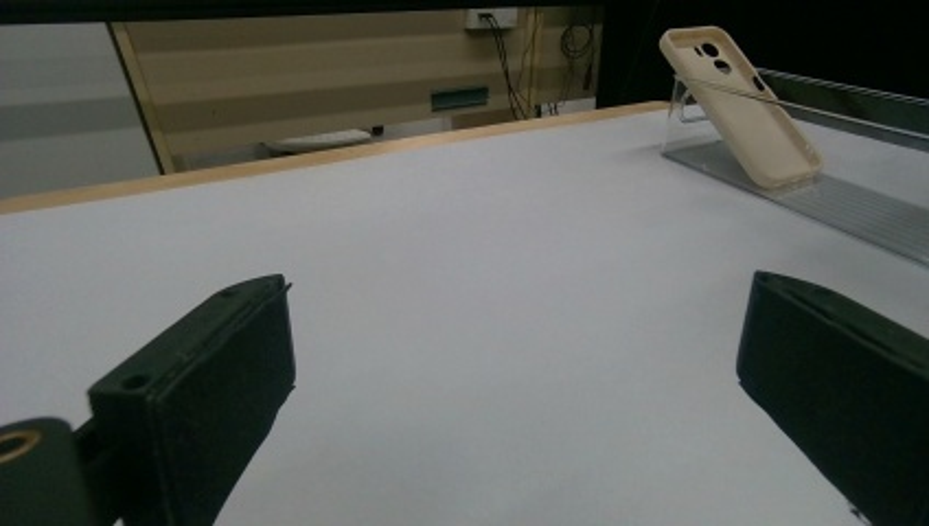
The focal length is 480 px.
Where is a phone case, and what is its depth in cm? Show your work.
Location: (776, 154)
Edge pixels: (681, 28), (796, 180)
Size in pixels = sqrt((796 - 681)**2 + (180 - 28)**2) = 191 px
Physical size ~ 16.9 cm
Distance from the camera = focal length * physical size / size in pixels = 480 * 16.9 / 191 = 42.5 cm
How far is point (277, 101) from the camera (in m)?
1.337
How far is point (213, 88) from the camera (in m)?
1.249
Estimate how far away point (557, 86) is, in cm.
172.8
